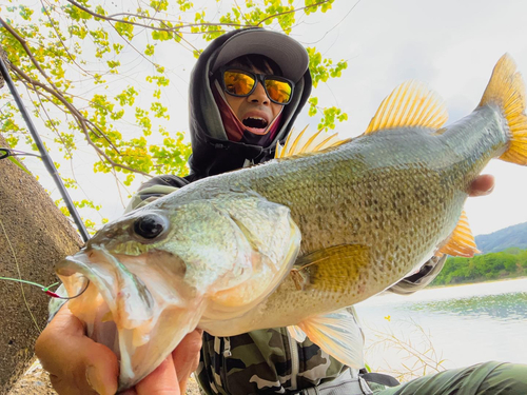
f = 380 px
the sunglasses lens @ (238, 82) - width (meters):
0.055
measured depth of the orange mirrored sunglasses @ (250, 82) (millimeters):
674
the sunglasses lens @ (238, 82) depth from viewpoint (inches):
26.6
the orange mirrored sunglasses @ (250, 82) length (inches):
5.3
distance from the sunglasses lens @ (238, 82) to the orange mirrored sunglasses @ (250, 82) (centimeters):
2.1
